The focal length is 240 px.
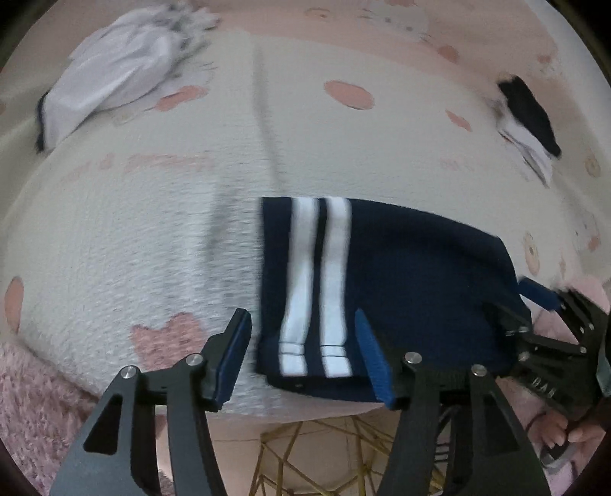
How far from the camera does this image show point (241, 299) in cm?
15.8

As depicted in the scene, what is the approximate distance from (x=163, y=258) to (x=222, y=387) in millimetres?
125

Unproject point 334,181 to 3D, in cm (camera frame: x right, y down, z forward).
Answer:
(2.7, -6.3, 20.2)

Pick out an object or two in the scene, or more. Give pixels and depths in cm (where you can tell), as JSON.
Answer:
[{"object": "fuzzy pink cover", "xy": [34, 401]}, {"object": "folded navy garment", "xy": [401, 282], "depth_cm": 15.5}, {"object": "crumpled white garment", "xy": [115, 80]}]

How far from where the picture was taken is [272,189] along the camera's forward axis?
0.619 ft

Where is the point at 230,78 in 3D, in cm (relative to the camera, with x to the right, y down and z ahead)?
(-9.3, -22.0, 22.6)

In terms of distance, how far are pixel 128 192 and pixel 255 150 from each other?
0.13 metres

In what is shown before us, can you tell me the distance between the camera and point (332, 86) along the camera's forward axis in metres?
0.25

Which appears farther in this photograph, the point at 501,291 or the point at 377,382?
the point at 501,291

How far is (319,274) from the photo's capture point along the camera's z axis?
0.489ft

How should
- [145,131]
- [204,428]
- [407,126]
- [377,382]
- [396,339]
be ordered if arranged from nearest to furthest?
1. [204,428]
2. [377,382]
3. [396,339]
4. [145,131]
5. [407,126]

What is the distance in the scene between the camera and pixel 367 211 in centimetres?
15.3

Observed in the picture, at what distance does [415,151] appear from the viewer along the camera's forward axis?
0.23 meters

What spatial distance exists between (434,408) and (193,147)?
24.9 centimetres

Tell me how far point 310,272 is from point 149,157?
0.19 metres

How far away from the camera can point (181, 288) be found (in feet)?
0.50

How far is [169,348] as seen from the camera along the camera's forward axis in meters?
0.14

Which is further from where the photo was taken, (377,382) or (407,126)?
(407,126)
